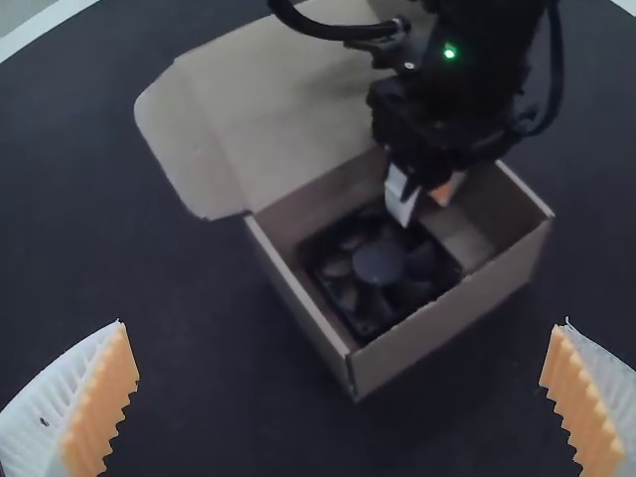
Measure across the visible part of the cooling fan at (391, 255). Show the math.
Real size ≈ 9.3 cm
Edges: (327, 298), (426, 232)
Apparent size = √((426 - 327)² + (298 - 232)²) = 119 px
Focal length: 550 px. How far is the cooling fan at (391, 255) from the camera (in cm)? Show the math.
Distance = focal length × real size / apparent size = 550 × 9.3 / 119 = 43.0 cm
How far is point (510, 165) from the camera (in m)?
0.496
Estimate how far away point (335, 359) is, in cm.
34.6
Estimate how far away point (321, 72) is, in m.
0.396
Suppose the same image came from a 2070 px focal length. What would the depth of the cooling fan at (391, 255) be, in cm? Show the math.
Distance = focal length × real size / apparent size = 2070 × 9.3 / 119 = 161.8 cm
